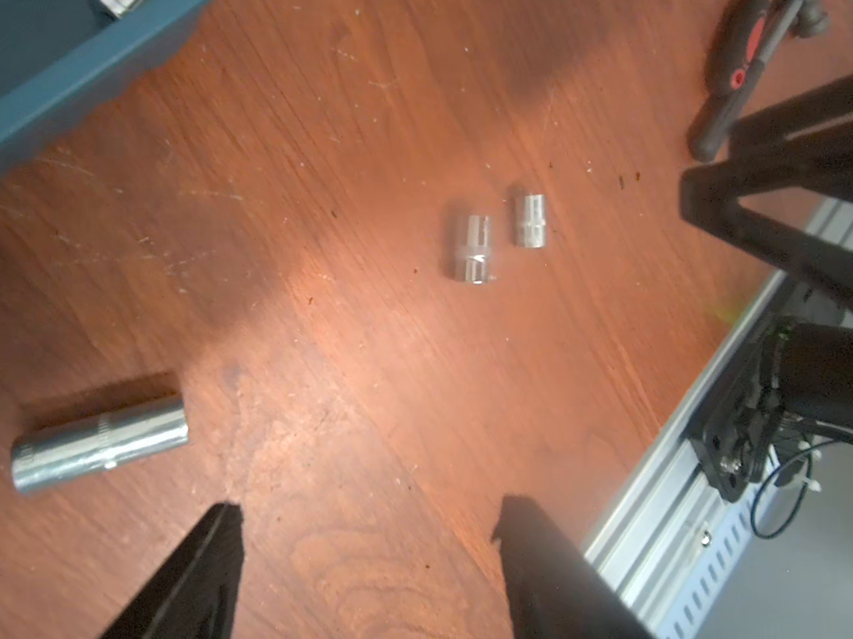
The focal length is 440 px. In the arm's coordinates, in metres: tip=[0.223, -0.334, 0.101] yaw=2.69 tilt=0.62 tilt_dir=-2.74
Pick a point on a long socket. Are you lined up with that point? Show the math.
Long socket: at (98, 442)
Where the gripper would land, going straight down: (284, 393)
Error right in the picture ≈ -0.061 m
Error up in the picture ≈ -0.002 m
Picture right, in the arm's axes = (cos(yaw), sin(yaw)) = (cos(2.69), sin(2.69)) = (-0.900, 0.436)
Picture up, in the arm's axes = (-sin(yaw), cos(yaw)) = (-0.436, -0.900)
Move = error right × picture right + error up × picture up = -0.061 × (-0.900, 0.436) + (-0.002) × (-0.436, -0.900) = (0.056, -0.025) m
Goal = tip + move = (0.223, -0.334) + (0.056, -0.025) = (0.279, -0.359) m
Length of the move = √(0.056² + (-0.025)²) = 0.061 m
Lined up (within 0.02 m)? 0.061 ≥ 0.02, so no
